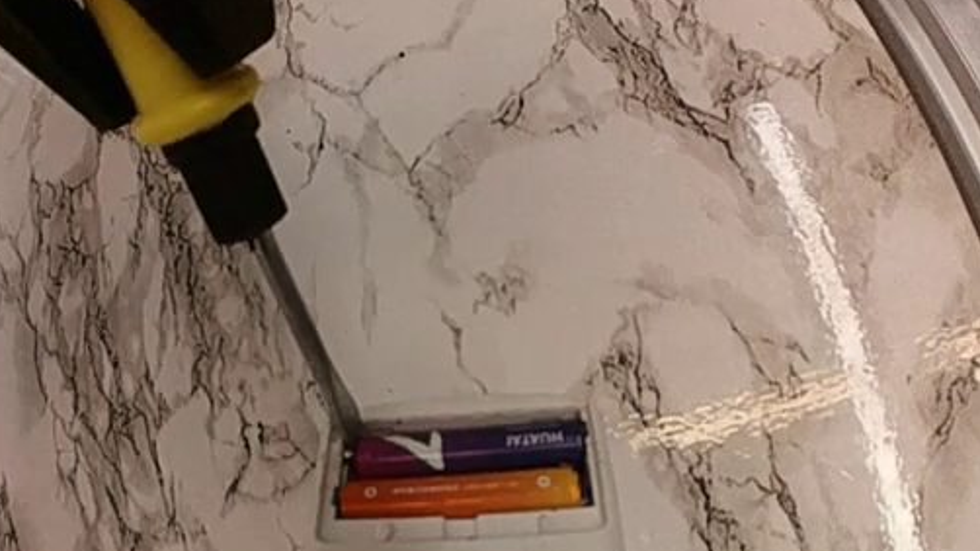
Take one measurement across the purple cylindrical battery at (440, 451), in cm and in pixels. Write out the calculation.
Actual size ≈ 4.2 cm
Endpoints: (355, 457), (583, 443)
Size in pixels = √((583 - 355)² + (457 - 443)²) = 228 px
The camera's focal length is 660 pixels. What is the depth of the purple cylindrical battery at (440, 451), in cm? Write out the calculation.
Depth = focal length · actual size / size in pixels = 660 · 4.2 / 228 = 12.2 cm
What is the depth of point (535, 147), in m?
0.20
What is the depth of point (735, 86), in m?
0.18
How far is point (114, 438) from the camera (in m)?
0.23
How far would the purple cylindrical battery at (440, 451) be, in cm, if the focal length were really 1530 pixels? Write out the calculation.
Depth = focal length · actual size / size in pixels = 1530 · 4.2 / 228 = 28.2 cm
